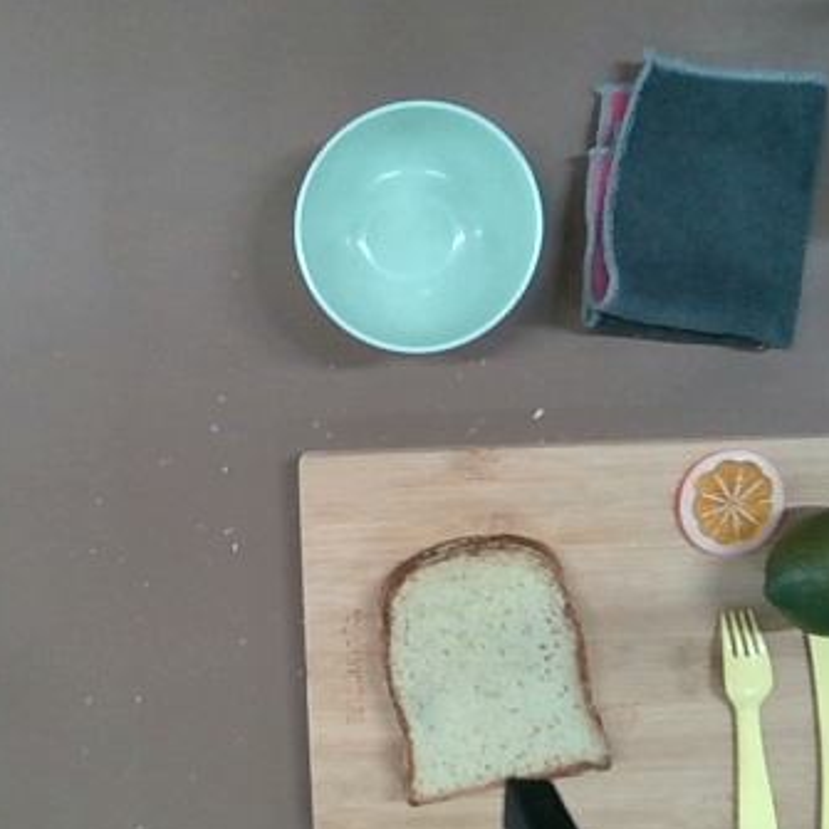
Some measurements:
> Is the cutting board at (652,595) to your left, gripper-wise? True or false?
false
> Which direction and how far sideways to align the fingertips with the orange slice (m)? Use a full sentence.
Measured sideways from the fingers, the position of the orange slice is 0.247 m right.
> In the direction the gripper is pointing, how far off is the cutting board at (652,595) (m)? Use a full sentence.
Along the tool axis, the cutting board at (652,595) sits beyond the tool tip by 0.353 m.
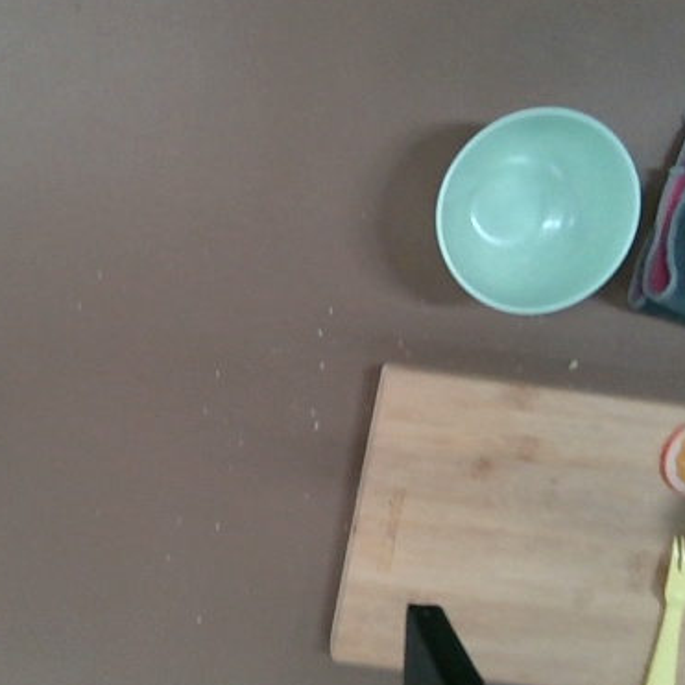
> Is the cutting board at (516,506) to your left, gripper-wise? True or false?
false
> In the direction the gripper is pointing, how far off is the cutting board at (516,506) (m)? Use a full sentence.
Along the tool axis, the cutting board at (516,506) sits beyond the tool tip by 0.336 m.
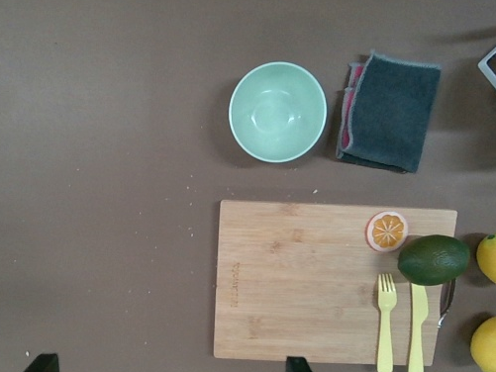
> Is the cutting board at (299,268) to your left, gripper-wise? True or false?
false
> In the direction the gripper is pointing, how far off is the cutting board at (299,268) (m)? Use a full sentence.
Along the tool axis, the cutting board at (299,268) sits beyond the tool tip by 0.373 m.
